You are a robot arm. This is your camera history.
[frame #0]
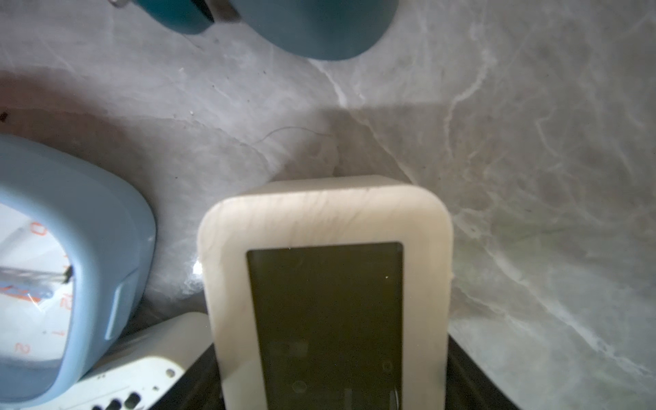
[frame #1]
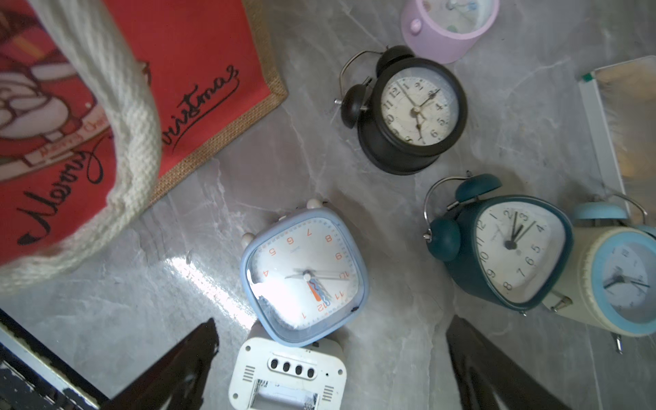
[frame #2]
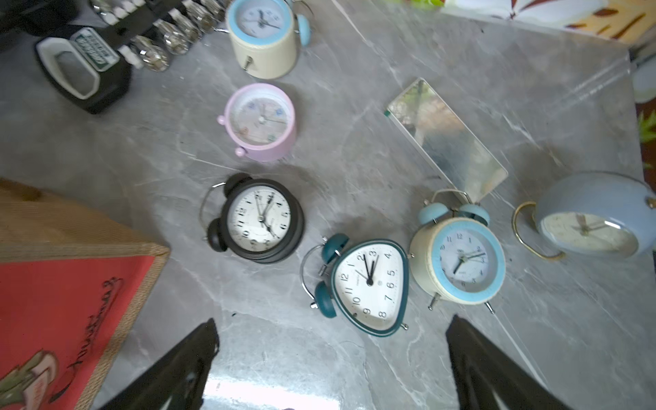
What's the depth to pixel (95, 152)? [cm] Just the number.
29.3
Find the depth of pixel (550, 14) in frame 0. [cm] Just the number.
9.1
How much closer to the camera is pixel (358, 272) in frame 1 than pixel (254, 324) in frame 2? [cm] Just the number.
7.6
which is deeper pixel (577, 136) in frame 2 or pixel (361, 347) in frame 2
pixel (577, 136) in frame 2
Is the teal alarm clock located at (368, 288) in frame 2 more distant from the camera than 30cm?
No
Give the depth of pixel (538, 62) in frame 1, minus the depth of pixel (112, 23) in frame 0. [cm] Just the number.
15.8
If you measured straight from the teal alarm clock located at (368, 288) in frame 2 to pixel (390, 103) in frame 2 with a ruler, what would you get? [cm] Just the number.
23.8
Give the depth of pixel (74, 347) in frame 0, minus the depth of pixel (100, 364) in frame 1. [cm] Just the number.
-11.6
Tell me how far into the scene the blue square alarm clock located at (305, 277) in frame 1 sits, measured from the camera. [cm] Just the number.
18.4
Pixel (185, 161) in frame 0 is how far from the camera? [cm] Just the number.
10.7
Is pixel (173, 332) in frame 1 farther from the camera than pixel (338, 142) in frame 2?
No
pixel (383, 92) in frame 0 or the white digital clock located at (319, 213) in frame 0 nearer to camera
white digital clock located at (319, 213) in frame 0
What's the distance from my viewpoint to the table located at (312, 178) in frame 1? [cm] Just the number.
22.7
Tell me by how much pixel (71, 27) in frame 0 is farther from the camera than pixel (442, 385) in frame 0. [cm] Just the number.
2.6
